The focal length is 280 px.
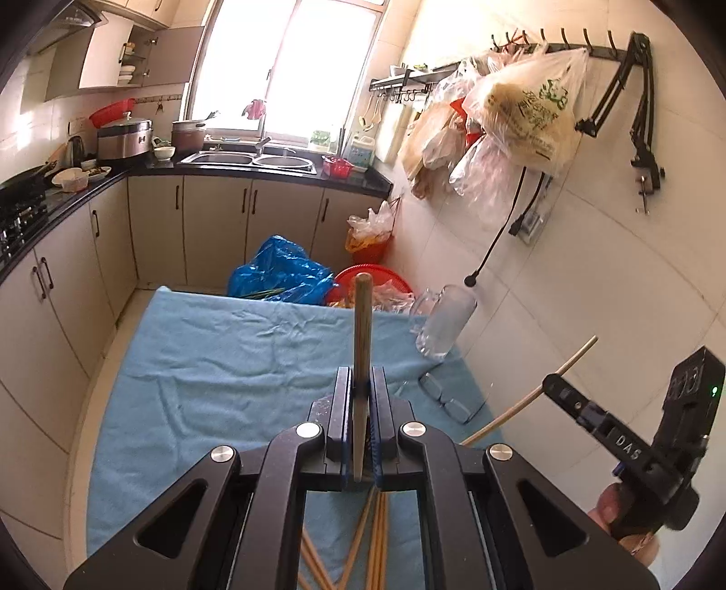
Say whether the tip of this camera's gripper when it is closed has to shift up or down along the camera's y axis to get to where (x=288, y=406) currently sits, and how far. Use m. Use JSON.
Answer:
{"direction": "down", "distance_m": 0.130}

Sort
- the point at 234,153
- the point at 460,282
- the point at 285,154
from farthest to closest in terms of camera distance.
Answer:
the point at 285,154 → the point at 234,153 → the point at 460,282

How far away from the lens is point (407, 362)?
1.857 ft

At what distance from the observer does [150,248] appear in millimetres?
1231

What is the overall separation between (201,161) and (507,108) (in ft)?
4.728

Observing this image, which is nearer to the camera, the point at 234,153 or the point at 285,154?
the point at 234,153

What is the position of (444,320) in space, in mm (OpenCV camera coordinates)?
(170, 36, 554)

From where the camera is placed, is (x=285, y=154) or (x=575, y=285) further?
(x=285, y=154)

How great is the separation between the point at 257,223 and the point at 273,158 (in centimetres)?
43.7

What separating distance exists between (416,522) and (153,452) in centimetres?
38.4

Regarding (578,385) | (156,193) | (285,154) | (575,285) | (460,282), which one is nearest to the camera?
(578,385)

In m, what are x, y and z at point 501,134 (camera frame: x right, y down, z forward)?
(0.296, -0.355, 0.458)

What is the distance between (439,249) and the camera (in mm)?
970

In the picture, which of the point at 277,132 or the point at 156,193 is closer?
the point at 156,193

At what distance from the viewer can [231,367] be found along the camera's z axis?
1.409ft

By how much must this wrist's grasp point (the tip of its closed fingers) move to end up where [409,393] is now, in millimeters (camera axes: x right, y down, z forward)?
(91, 136, 370)

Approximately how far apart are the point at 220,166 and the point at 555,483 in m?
1.733

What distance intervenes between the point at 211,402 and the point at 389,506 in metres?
0.306

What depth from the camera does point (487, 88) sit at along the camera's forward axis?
0.407 m

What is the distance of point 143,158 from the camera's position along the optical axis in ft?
3.354

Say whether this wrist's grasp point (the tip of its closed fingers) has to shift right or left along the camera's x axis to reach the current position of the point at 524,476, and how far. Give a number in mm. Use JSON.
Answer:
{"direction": "right", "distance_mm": 40}

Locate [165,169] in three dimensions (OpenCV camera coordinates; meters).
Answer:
(-0.967, -0.661, 1.014)

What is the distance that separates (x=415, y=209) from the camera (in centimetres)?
113.4

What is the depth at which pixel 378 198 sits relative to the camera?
1.411 meters

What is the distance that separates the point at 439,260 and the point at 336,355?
601 millimetres

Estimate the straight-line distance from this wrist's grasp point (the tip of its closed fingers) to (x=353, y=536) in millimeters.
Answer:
305

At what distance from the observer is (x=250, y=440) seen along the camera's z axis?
34.3 centimetres
